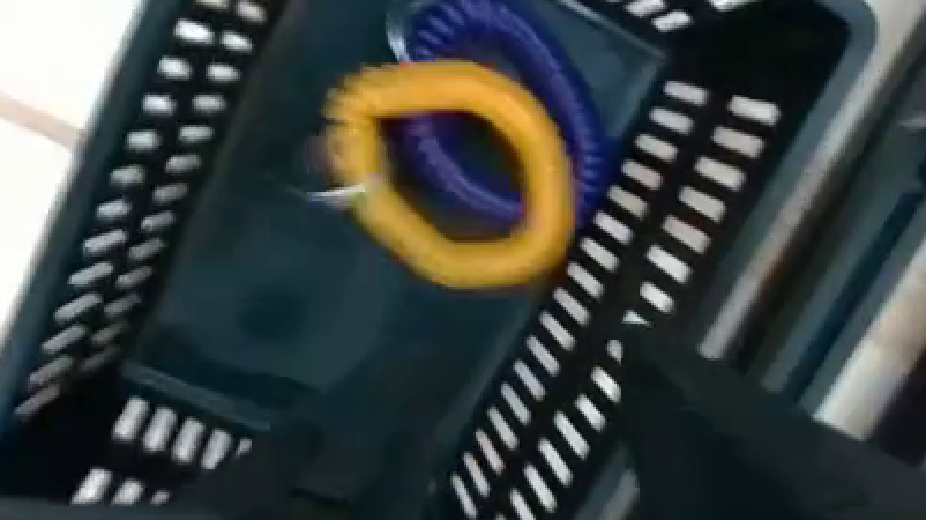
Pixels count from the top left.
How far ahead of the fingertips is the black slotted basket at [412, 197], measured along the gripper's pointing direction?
About 2.8 in along the axis.
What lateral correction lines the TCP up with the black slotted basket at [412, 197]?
It's 0.8 in left.
